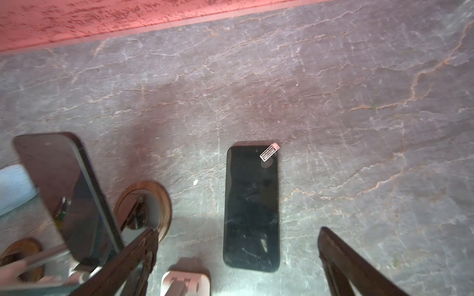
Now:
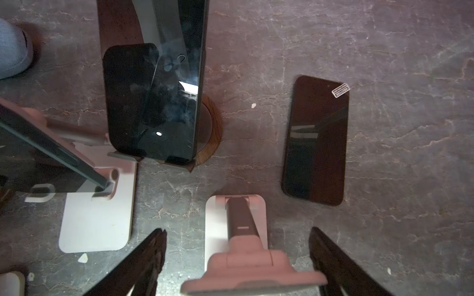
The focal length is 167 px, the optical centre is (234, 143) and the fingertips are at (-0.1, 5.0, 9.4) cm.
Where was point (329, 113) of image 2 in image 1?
[259, 178]
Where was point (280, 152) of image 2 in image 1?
[221, 223]
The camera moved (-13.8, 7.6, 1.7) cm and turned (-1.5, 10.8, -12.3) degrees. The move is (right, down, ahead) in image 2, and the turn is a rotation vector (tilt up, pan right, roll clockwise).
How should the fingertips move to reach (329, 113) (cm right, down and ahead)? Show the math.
Match in image 1: (259, 178)
Lens distortion: small
With the camera's turn undone = (259, 178) rotated by (1.5, -10.8, 12.3) degrees = (220, 174)
Parallax in x = 220 − 329 = -109 px
Pixels from centre = 220 − 234 = -14 px
Depth = (focal length × move right − pixels from centre × move ahead) / parallax = (167 × (-13.8) − (-14) × 1.7) / (-109) = (-2304.6 − (-23.8)) / (-109) = -2280.8 / (-109) = 20.9 cm
Right of the camera ≈ 11.9 cm
Down from the camera ≈ -3.5 cm
Offset = (right, down, depth) − fingertips = (11.9, -3.5, 20.9) − (-0.1, 5.0, 9.4) = (12.0, -8.5, 11.5) cm
Between the fingers? no
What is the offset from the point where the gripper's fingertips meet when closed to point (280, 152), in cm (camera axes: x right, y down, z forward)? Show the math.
Match in image 1: (221, 223)
Lens distortion: small
With the camera's turn undone = (221, 223) rotated by (1.5, -10.8, 12.3) degrees = (172, 213)
Parallax in x = 172 − 280 = -108 px
Pixels from centre = 172 − 234 = -62 px
Depth = (focal length × move right − pixels from centre × move ahead) / parallax = (167 × (-13.8) − (-62) × 1.7) / (-108) = (-2304.6 − (-105.4)) / (-108) = -2199.2 / (-108) = 20.4 cm
Right of the camera = (x − centre x) × depth / focal length = (280 − 234) × 20.4 / 167 = 5.6 cm
Down from the camera = (y − centre y) × depth / focal length = (152 − 143) × 20.4 / 167 = 1.1 cm
Offset = (right, down, depth) − fingertips = (5.6, 1.1, 20.4) − (-0.1, 5.0, 9.4) = (5.7, -3.9, 11.0) cm
Between the fingers? no
